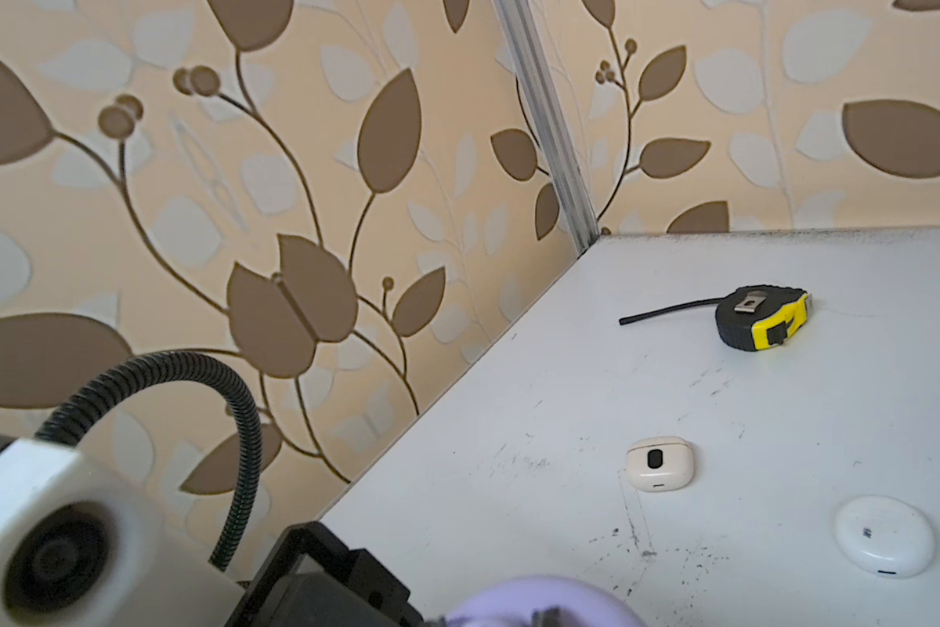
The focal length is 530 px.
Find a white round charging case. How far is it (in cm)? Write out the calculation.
Location: (884, 538)
Endpoints: (876, 573), (892, 498)
Span in the image = √((892 - 876)² + (573 - 498)²) = 77 px
Physical span ≈ 4.6 cm
Distance from the camera = focal length · physical span / span in the image = 530 · 4.6 / 77 = 31.7 cm
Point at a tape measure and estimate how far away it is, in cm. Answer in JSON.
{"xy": [763, 318], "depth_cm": 49.0}
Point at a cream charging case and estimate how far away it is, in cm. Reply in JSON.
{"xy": [661, 463], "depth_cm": 42.7}
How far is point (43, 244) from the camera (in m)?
0.455
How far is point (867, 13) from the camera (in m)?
0.501
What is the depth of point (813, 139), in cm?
59.4
